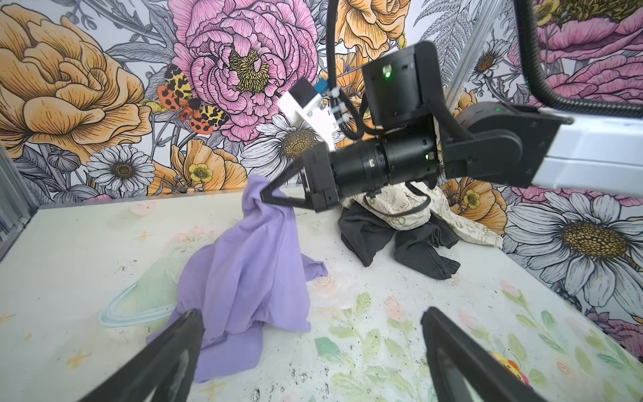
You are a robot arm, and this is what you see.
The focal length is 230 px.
the lavender cloth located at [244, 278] camera distance	306 mm
the lavender cloth offset from gripper (L/R)	Left by 91 mm
